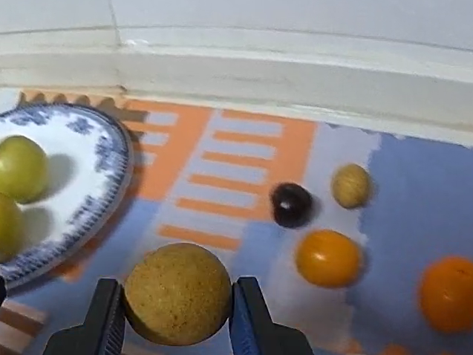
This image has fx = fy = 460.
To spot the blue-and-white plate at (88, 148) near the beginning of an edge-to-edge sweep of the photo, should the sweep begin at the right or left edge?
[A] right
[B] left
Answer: [B] left
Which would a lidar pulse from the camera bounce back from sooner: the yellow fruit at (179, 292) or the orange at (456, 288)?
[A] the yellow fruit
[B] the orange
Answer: [A] the yellow fruit
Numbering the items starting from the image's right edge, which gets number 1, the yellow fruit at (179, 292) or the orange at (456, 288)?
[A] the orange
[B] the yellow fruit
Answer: [A] the orange
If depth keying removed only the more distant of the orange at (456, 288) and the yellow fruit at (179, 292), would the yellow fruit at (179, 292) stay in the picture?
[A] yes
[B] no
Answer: [A] yes
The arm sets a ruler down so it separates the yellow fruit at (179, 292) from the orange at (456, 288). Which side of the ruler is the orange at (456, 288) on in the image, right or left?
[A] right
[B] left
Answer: [A] right
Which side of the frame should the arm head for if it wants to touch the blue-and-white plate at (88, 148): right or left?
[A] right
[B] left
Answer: [B] left
